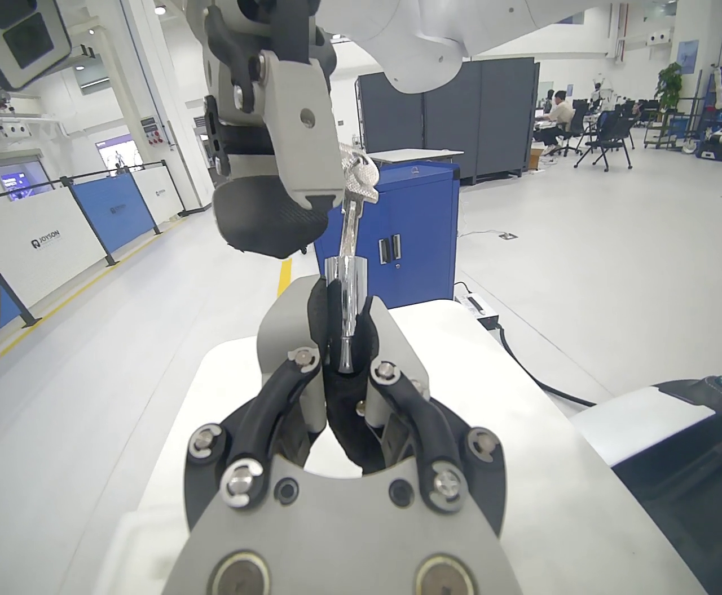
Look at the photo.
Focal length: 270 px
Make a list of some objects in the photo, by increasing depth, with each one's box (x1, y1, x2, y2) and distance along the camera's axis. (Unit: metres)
- blue metal cabinet: [315, 161, 459, 308]; 1.156 m
- white power adapter box: [454, 293, 499, 330]; 1.517 m
- dark gray partition: [477, 58, 536, 176]; 3.523 m
- dark gray partition: [424, 62, 481, 178]; 3.561 m
- dark gray partition: [357, 73, 424, 153]; 3.586 m
- black office chair: [574, 112, 636, 172]; 3.985 m
- black office chair: [549, 100, 588, 157]; 4.780 m
- wall-mounted screen: [95, 134, 143, 170]; 5.007 m

